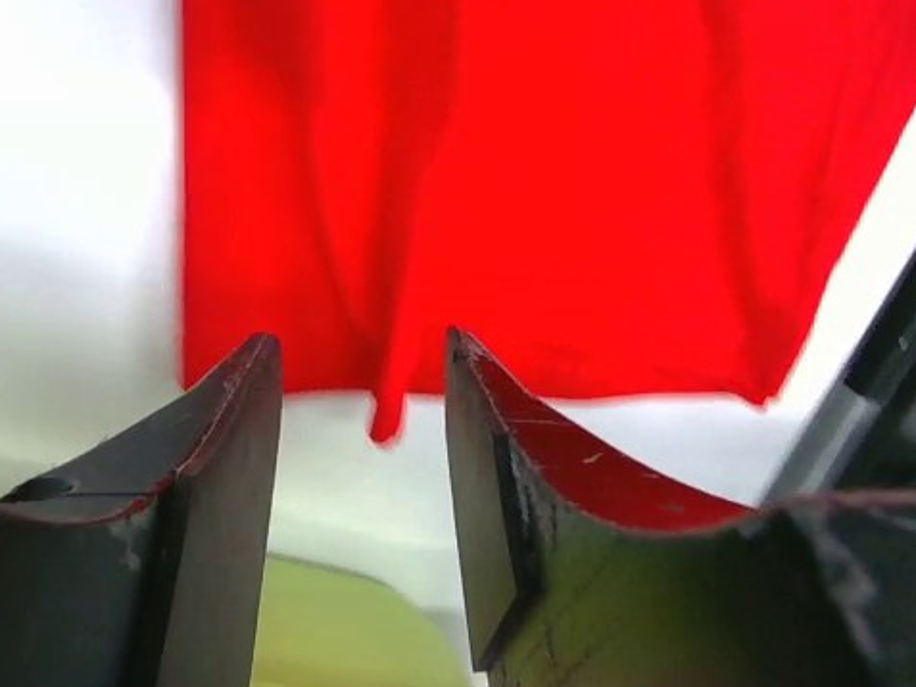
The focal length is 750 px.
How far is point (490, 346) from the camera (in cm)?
25.4
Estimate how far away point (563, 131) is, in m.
0.224
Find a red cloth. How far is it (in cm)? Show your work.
Position in the image: (557, 73)
Endpoints: (185, 117), (907, 117)
Size in pixels = 907 - 185 = 722 px
Real size ≈ 22.5 cm
Depth = focal length · real size / size in pixels = 750 · 22.5 / 722 = 23.4 cm
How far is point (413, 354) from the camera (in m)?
0.252
